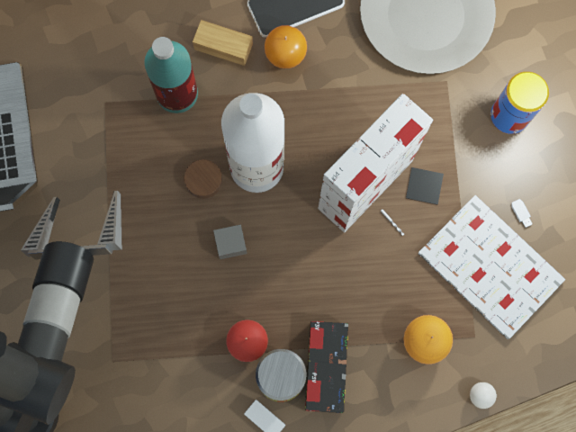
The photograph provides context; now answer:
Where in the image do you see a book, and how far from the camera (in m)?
[491, 266], 1.526 m

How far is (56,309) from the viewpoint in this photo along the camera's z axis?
122.5 centimetres

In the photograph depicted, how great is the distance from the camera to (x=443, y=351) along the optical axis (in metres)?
1.448

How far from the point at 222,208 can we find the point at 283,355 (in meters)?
0.285

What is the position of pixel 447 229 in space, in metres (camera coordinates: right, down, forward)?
(0.256, 0.022, 1.538)

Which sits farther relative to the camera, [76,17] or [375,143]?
[76,17]

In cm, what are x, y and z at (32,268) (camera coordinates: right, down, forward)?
(-40.8, 8.4, 153.2)

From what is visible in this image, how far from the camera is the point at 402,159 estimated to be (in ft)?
4.692

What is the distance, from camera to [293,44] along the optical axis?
5.084ft

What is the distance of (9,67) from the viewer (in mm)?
1591

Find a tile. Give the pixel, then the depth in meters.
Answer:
(424, 185), 1.561 meters

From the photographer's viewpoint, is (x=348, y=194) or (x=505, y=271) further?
(x=505, y=271)

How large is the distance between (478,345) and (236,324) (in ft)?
1.259

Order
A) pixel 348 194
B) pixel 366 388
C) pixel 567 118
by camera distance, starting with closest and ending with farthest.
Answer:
pixel 348 194, pixel 366 388, pixel 567 118

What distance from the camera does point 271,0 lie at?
63.93 inches

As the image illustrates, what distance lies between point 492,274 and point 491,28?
0.414 m

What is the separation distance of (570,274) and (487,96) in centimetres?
32.2

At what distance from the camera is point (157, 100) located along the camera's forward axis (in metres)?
1.591

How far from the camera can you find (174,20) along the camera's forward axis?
5.327ft
